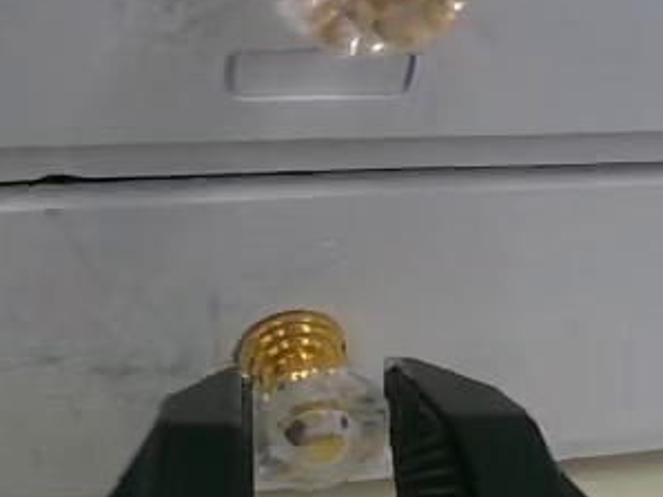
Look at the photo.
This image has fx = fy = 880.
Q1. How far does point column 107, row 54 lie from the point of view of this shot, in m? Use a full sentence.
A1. The camera sees point column 107, row 54 at a depth of 0.081 m.

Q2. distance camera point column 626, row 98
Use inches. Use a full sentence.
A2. Relative to the camera, point column 626, row 98 sits at a depth of 3.9 in.

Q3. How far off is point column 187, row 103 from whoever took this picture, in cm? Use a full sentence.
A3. In this image, the depth of point column 187, row 103 is roughly 8.5 cm.

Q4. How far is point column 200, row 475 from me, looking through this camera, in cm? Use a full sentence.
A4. The z-distance from the camera to point column 200, row 475 is 7.0 cm.

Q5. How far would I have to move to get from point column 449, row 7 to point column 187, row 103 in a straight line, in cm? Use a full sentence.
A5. The distance separating point column 449, row 7 and point column 187, row 103 is roughly 2.6 cm.

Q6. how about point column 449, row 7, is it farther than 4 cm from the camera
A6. yes

